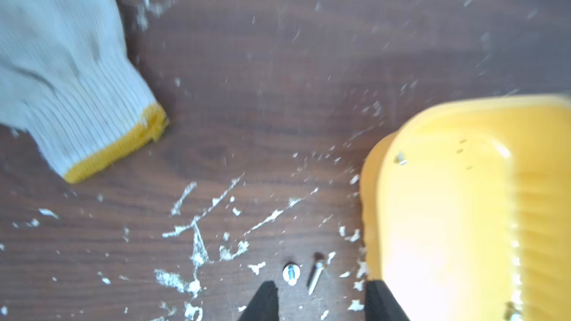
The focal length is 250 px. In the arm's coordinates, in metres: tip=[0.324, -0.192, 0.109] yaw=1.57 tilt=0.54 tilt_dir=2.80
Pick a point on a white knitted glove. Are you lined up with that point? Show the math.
White knitted glove: pixel (39, 50)
Spot straight below the gripper: (294, 229)
Gap right in the picture ~ -0.158 m
Gap up in the picture ~ 0.112 m
Picture right, in the arm's axes = (cos(yaw), sin(yaw)) = (cos(1.57), sin(1.57)) = (0.001, 1.000)
Picture up, in the arm's axes = (-sin(yaw), cos(yaw)) = (-1.000, 0.001)
Move = gap right * picture right + gap up * picture up = -0.158 * (0.001, 1.000) + 0.112 * (-1.000, 0.001) = (-0.112, -0.158) m
Target = tip + move = (0.324, -0.192) + (-0.112, -0.158) = (0.212, -0.350) m
Distance to move = sqrt((-0.112)**2 + (-0.158)**2) = 0.194 m
Lined up (within 0.02 m)? 0.194 >= 0.02, so no
